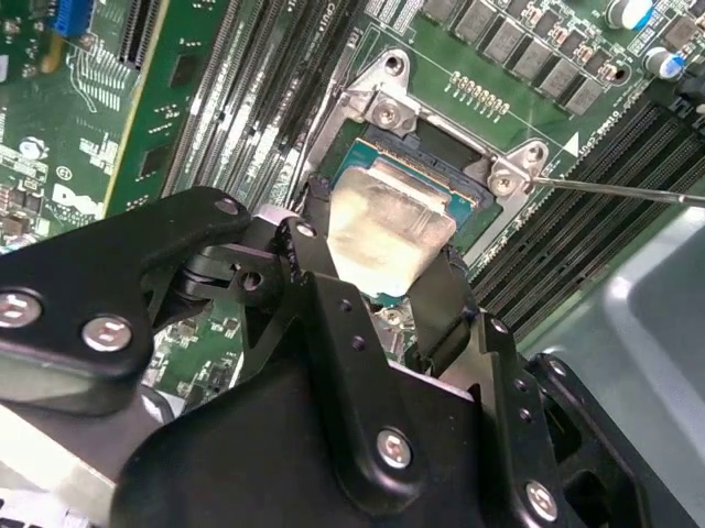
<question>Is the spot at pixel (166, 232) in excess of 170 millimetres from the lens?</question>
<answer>No</answer>
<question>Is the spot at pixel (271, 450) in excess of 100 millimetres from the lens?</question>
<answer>No</answer>
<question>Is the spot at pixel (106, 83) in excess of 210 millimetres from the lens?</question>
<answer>No</answer>
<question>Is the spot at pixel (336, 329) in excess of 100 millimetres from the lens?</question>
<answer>No</answer>
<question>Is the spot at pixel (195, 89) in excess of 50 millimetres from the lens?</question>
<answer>Yes</answer>
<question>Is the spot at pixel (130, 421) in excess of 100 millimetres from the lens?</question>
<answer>No</answer>
